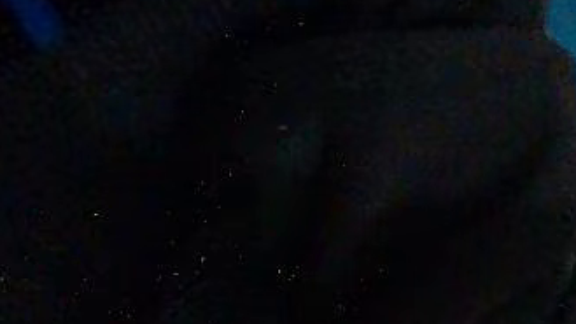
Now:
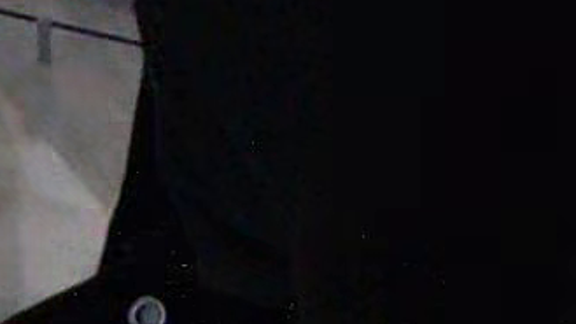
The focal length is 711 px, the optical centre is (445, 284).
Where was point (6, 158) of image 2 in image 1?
out of view
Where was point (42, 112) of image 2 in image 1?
out of view
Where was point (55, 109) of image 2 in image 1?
out of view
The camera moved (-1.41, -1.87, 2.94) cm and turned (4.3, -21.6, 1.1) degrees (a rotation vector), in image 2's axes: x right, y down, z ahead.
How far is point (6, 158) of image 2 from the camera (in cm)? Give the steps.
Same point in image 1: out of view, so can't triangulate
Depth ≈ 85.7 cm
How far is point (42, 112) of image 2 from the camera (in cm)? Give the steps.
Same point in image 1: out of view, so can't triangulate
Depth ≈ 89.8 cm
